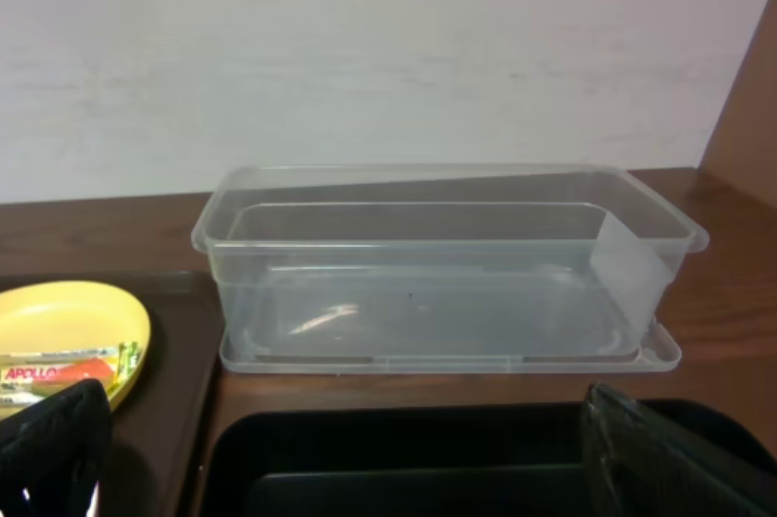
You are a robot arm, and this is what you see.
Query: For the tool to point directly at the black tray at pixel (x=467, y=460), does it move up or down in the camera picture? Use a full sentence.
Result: In my own camera frame, to point at the black tray at pixel (x=467, y=460) I have to go down.
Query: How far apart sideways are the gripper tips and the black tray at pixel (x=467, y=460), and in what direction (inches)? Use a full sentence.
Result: The sideways correction needed to align the end effector with the black tray at pixel (x=467, y=460) is 3in right.
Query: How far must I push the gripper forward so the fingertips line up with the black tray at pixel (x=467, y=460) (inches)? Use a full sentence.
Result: The forward distance from the fingertips along the gripper's axis to the black tray at pixel (x=467, y=460) is 5in.
